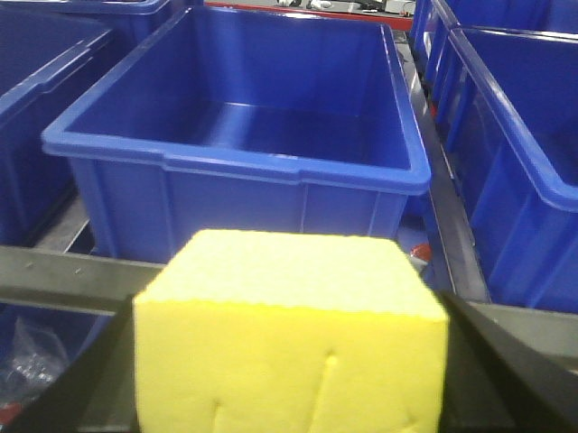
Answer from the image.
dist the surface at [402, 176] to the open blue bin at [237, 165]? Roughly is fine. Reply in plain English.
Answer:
approx 15 cm
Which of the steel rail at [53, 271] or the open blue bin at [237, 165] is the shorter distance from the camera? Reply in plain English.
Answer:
The open blue bin is nearer the lens.
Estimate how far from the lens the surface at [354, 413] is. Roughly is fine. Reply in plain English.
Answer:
I'd say 8 cm.
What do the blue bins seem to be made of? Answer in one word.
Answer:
Plastic
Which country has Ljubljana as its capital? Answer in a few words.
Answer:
Slovenia
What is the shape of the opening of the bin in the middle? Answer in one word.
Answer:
Rectangular
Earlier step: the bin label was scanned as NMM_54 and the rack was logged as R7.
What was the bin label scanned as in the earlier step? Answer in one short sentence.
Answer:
The bin label was scanned as NMM_54.
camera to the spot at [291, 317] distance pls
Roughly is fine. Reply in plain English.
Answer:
The depth is 8 cm.
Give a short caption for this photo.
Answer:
Empty blue bins on a metal frame
